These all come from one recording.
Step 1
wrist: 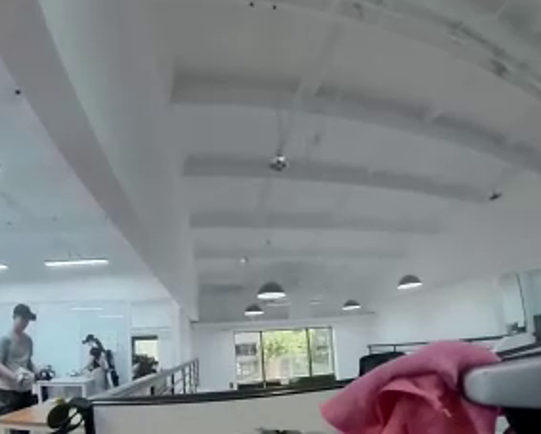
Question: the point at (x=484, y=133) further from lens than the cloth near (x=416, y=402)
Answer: Yes.

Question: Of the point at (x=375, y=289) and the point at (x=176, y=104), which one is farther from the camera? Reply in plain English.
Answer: It's the point at (x=375, y=289).

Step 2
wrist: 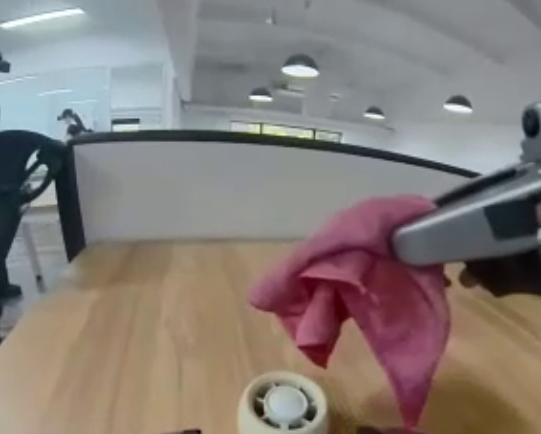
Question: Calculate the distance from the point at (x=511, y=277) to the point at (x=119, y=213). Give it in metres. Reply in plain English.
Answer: Best guess: 0.74 metres.

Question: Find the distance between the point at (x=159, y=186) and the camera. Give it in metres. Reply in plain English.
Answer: Roughly 0.68 metres.

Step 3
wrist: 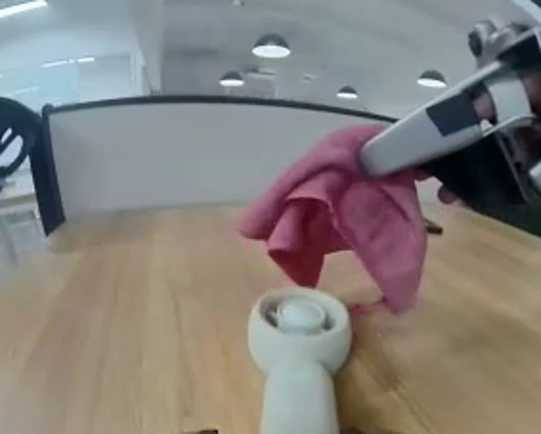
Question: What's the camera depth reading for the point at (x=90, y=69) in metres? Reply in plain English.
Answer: I'd say 4.59 metres.

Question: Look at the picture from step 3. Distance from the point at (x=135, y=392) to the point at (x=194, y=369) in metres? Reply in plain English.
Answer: Around 0.05 metres, point to point.

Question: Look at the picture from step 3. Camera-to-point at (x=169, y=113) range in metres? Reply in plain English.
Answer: That's 0.66 metres.

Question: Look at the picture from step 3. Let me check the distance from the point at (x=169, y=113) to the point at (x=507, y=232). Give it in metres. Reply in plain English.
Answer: I'd say 0.90 metres.

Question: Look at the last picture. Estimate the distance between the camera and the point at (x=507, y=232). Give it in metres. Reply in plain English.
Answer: Estimated at 0.65 metres.

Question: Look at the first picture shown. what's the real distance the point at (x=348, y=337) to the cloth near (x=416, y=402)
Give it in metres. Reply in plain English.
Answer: It comes to 6.71 metres.

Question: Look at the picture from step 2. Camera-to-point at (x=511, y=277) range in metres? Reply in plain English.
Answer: 0.14 metres.

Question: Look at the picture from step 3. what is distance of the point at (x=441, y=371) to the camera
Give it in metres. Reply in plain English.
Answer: I'd say 0.18 metres.

